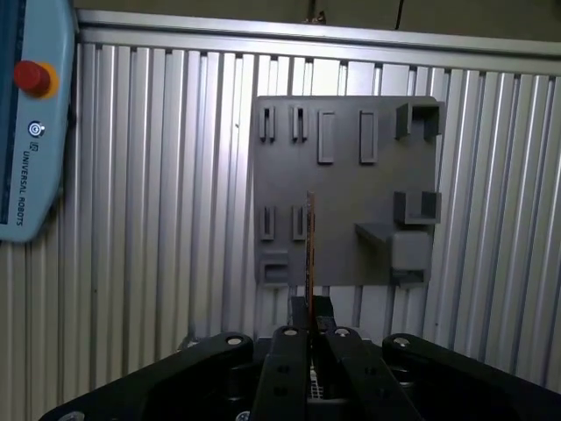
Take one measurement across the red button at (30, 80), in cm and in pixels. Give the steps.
Actual span ~ 2.9 cm
Opposite edges: (23, 91), (40, 65)
Apparent span = sqrt((40 - 23)**2 + (91 - 65)**2) = 31 px
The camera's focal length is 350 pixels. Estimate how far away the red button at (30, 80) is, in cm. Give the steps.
Depth = focal length * actual span / apparent span = 350 * 2.9 / 31 = 32.7 cm
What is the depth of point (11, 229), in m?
0.362
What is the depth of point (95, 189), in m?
0.400
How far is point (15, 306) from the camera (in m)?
0.414
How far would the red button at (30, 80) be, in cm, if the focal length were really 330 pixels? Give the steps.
Depth = focal length * actual span / apparent span = 330 * 2.9 / 31 = 30.9 cm
